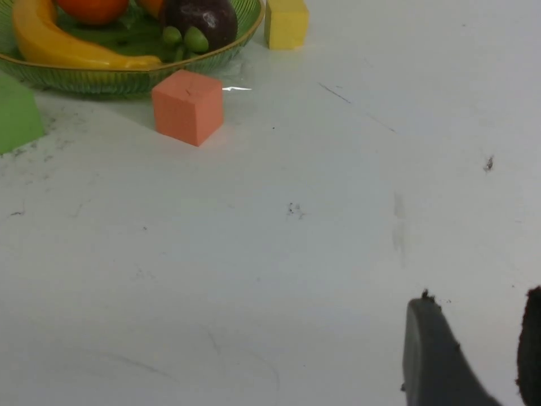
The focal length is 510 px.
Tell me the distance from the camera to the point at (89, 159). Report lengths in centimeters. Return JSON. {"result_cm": 34.5}
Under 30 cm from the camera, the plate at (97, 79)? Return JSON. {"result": false}
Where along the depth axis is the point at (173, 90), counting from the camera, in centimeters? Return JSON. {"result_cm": 34.8}
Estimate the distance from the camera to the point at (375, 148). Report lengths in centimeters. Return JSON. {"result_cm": 37.4}
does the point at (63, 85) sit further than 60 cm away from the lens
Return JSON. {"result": false}
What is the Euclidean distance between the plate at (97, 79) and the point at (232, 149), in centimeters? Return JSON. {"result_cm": 10.7}
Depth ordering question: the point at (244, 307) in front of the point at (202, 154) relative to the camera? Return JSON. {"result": true}
